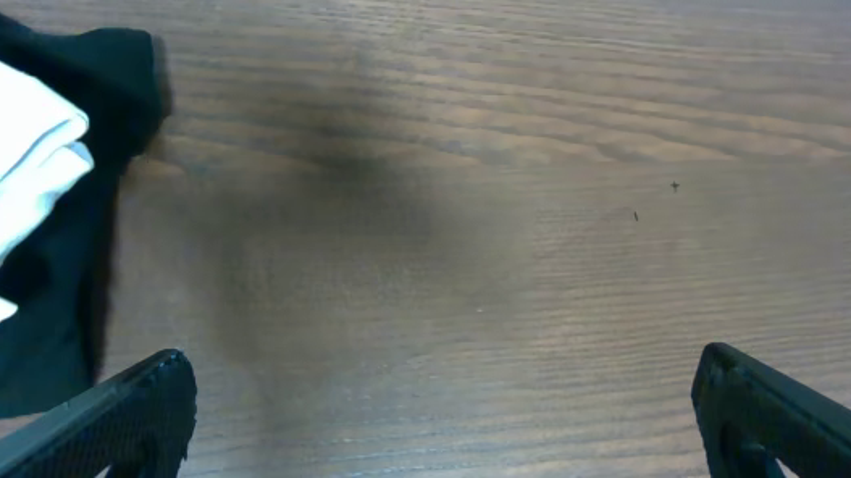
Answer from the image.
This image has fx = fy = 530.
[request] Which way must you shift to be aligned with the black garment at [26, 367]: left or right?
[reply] Left.
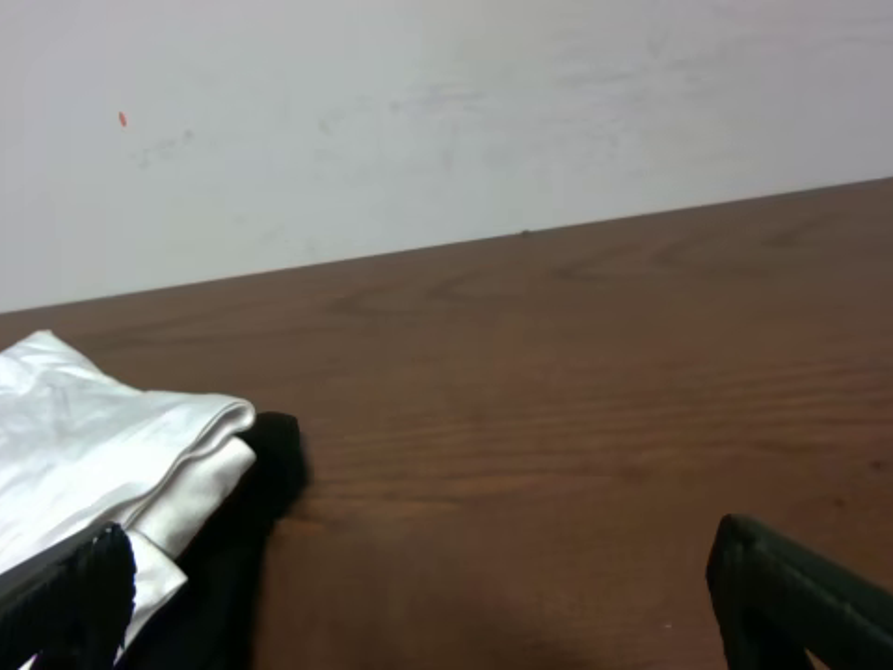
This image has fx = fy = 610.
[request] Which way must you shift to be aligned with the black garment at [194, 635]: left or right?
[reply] Left.
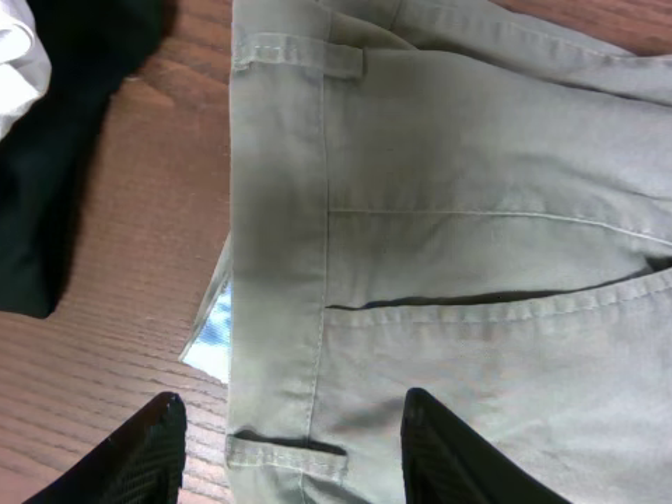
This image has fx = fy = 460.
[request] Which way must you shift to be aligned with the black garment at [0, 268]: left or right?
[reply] Left.
